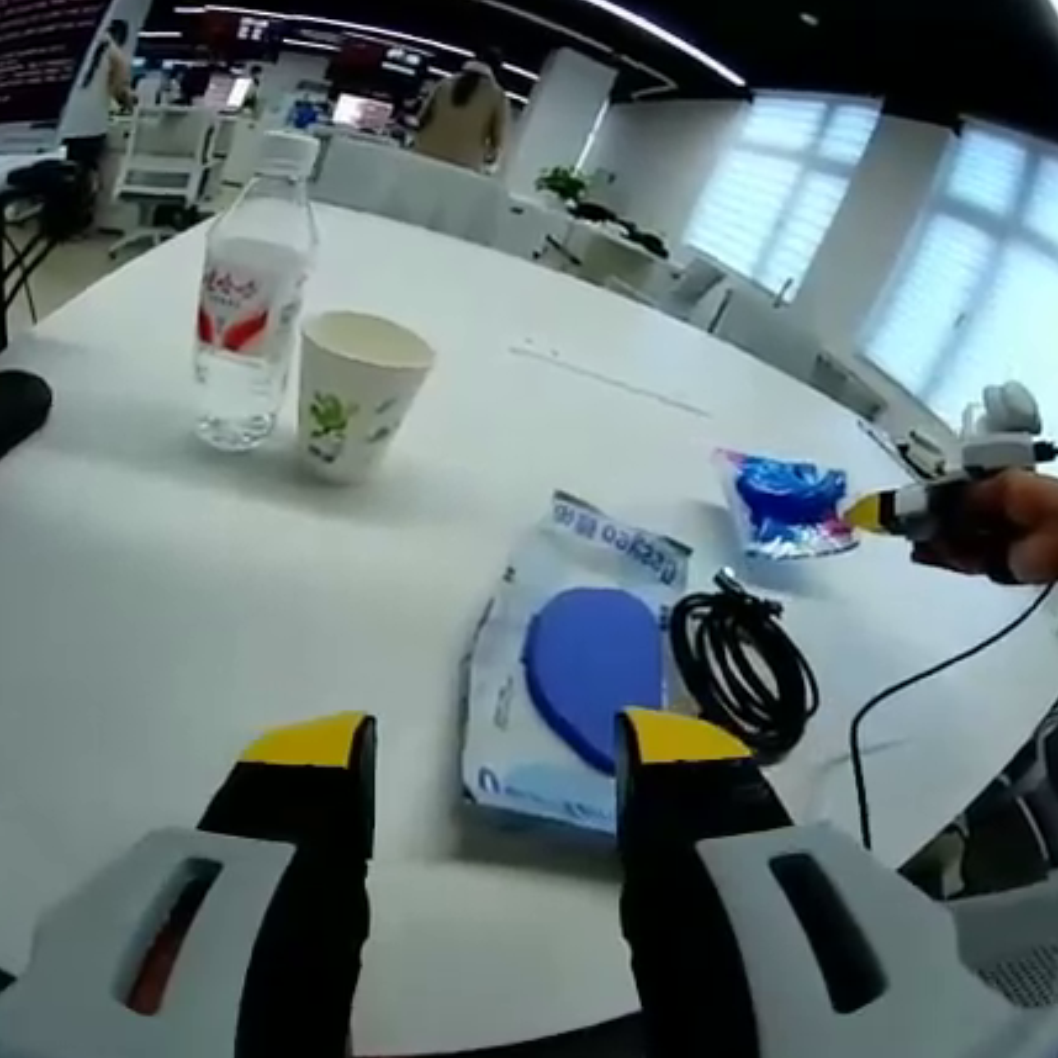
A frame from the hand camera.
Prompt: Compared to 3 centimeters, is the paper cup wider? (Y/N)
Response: Y

